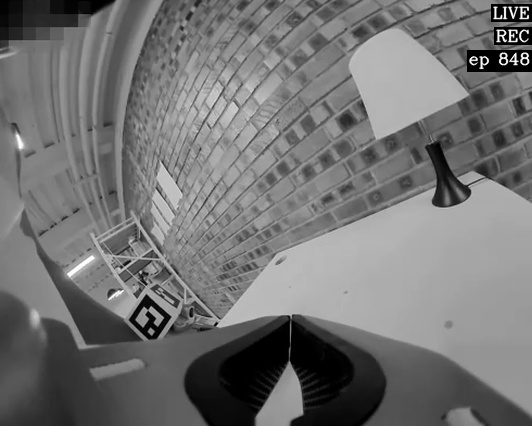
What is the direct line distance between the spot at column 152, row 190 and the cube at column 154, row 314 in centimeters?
144.5 centimetres
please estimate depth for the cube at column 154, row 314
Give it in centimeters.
17.9 centimetres
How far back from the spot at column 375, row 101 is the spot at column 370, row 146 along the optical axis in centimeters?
15.3 centimetres
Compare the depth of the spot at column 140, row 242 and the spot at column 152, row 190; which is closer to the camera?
the spot at column 152, row 190
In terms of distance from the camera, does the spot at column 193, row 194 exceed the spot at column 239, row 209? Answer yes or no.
yes
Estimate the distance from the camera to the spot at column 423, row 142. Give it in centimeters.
30.2 centimetres
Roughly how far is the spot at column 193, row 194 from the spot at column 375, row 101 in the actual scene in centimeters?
95.7 centimetres
